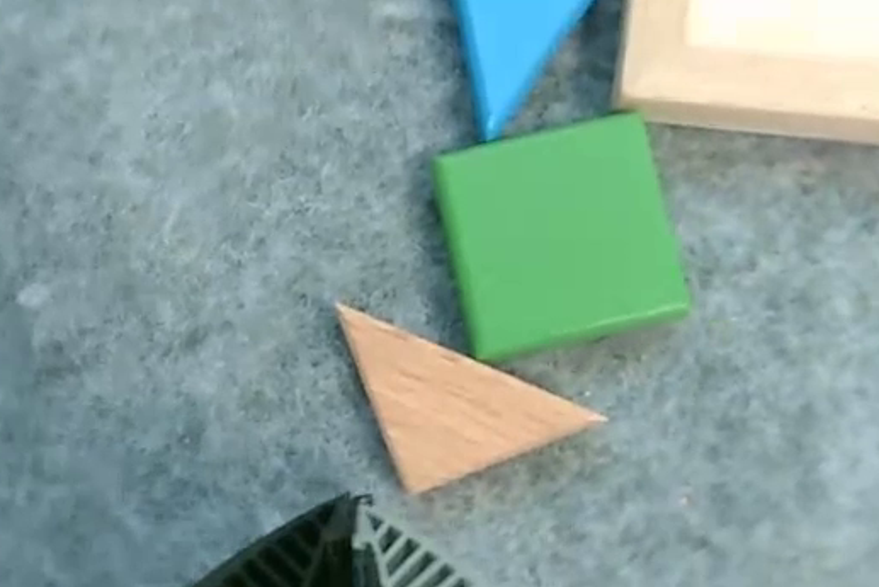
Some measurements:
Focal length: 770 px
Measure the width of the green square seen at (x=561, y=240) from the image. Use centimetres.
3.6 centimetres
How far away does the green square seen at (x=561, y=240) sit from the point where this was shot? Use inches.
5.0 inches
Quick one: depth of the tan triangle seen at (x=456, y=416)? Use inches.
5.0 inches
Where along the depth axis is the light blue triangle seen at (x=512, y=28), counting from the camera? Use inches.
5.1 inches
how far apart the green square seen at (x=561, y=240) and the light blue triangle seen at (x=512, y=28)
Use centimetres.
3.7 centimetres
